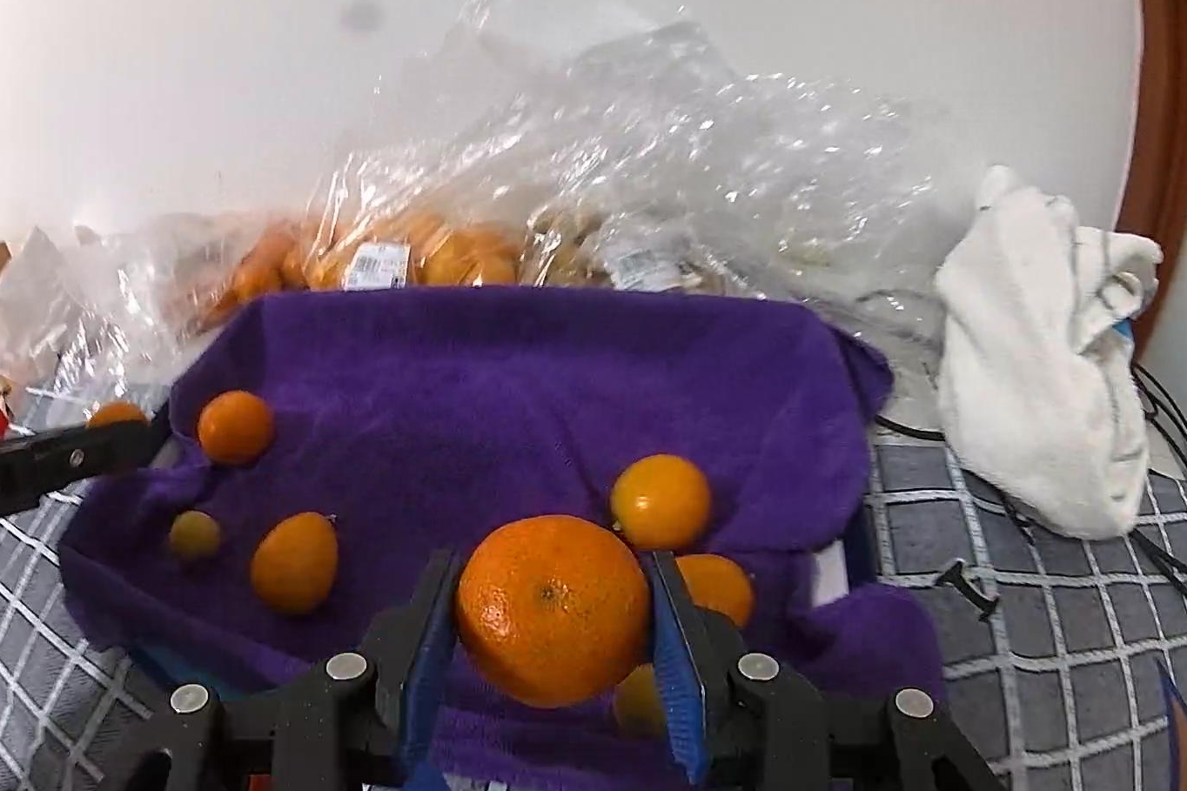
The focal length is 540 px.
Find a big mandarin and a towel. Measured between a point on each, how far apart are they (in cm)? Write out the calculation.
Big mandarin: pixel (553, 607), depth ~ 9.3 cm
Towel: pixel (432, 415), depth ~ 25.3 cm
Gap in the image plane ~ 7.0 cm
Depth gap = 25.3 - 9.3 = 16.0 cm
Straight-line distance = sqrt(gap in the image plane**2 + depth gap**2) = sqrt(7.0**2 + 16.0**2) = 17.5 cm
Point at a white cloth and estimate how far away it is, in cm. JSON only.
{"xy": [1012, 368], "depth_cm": 16.8}
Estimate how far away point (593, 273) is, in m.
0.288
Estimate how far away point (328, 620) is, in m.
0.177
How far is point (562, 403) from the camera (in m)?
0.249
